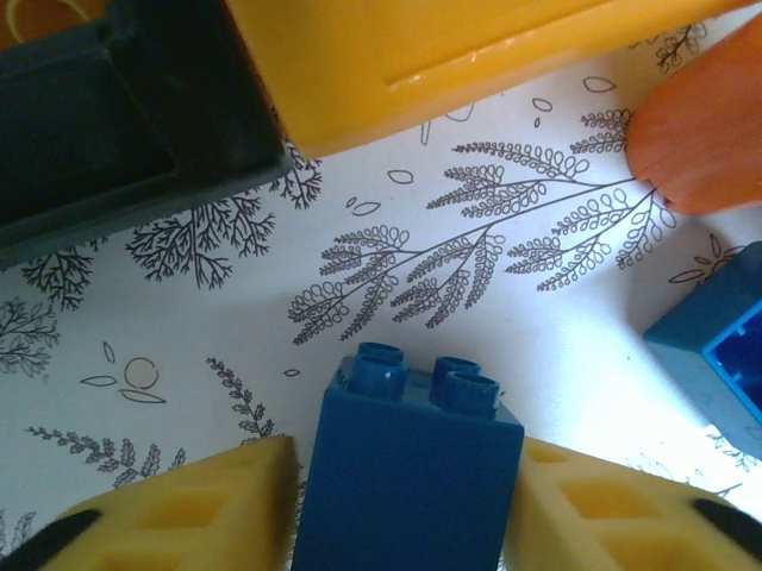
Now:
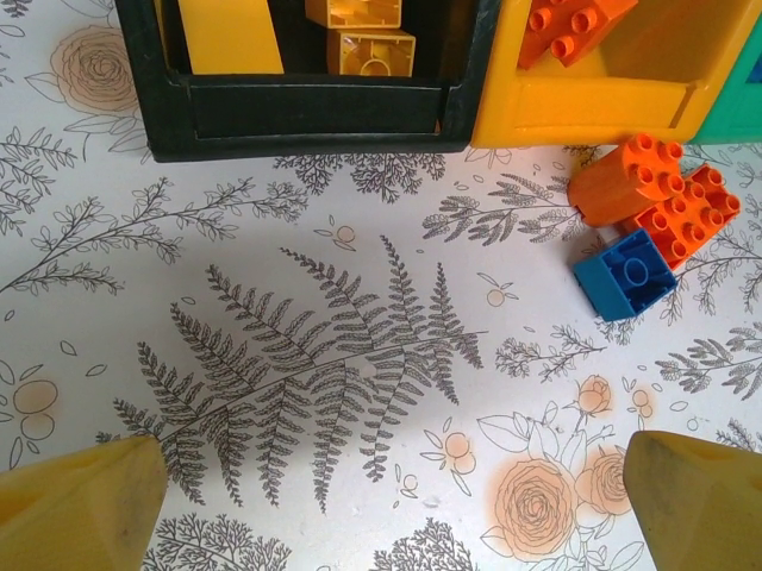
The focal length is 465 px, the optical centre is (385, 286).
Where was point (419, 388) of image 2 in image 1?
out of view
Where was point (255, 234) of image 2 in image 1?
out of view
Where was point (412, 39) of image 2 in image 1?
out of view
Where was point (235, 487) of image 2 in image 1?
out of view
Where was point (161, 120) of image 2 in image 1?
out of view
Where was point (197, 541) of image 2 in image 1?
out of view
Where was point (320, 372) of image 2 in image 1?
out of view
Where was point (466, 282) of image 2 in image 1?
hidden
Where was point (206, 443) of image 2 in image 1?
out of view
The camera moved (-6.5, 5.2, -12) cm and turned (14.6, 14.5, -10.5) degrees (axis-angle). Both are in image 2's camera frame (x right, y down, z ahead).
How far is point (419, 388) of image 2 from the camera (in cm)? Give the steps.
Same point in image 1: out of view, so can't triangulate
Depth ~ 19.3 cm
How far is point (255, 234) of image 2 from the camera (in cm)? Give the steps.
Same point in image 1: out of view, so can't triangulate
Depth ~ 18.8 cm
